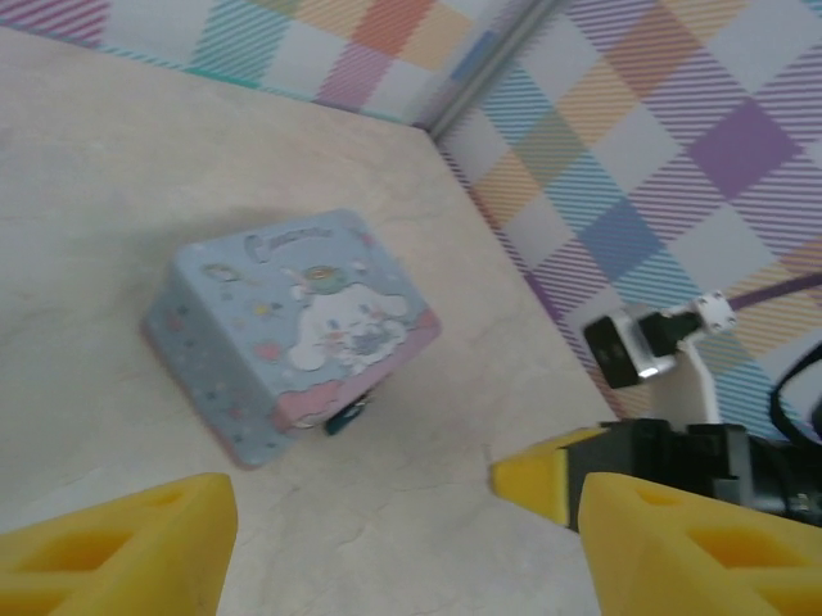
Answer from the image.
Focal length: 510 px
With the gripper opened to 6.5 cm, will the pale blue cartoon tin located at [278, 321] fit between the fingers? No.
